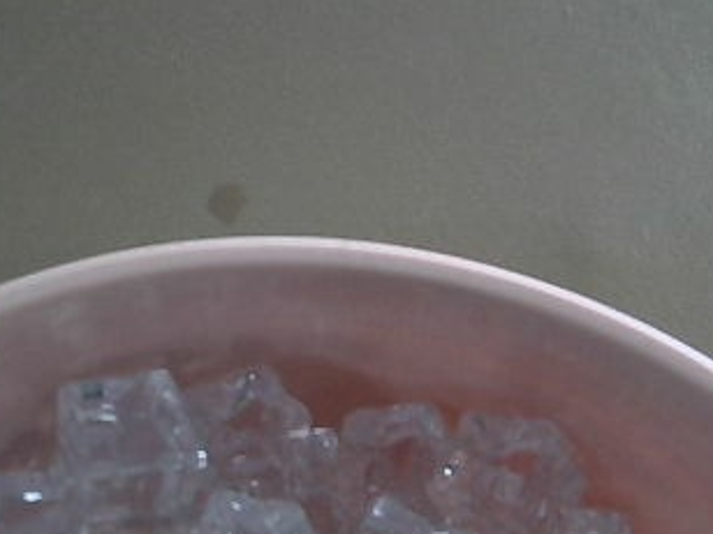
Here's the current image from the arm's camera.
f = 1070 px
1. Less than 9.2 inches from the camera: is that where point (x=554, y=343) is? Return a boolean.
true
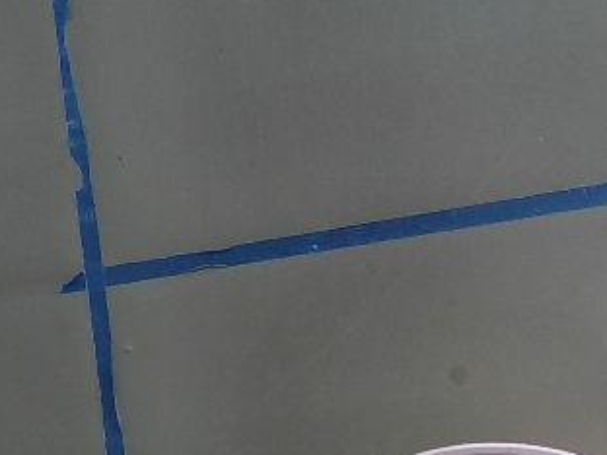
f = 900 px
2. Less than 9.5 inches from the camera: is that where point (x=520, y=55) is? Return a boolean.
false
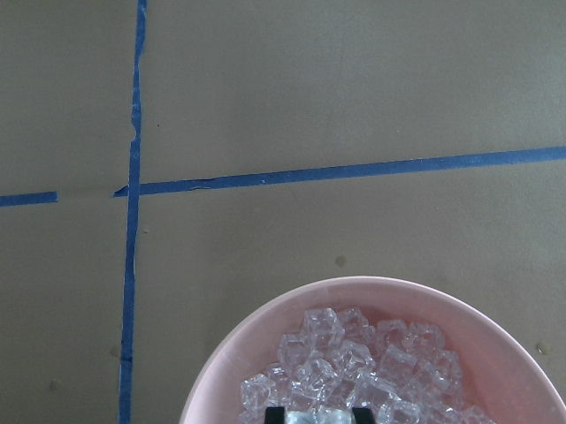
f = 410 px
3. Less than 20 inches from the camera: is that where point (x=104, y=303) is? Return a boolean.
true
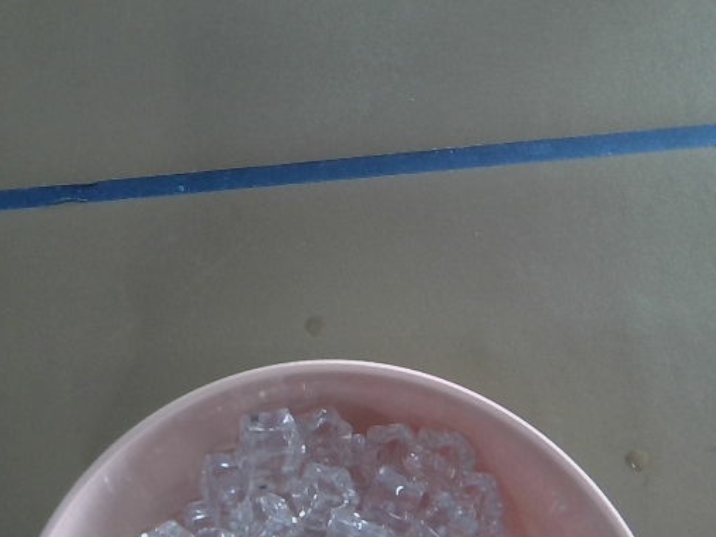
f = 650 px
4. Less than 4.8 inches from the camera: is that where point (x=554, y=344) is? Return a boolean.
false
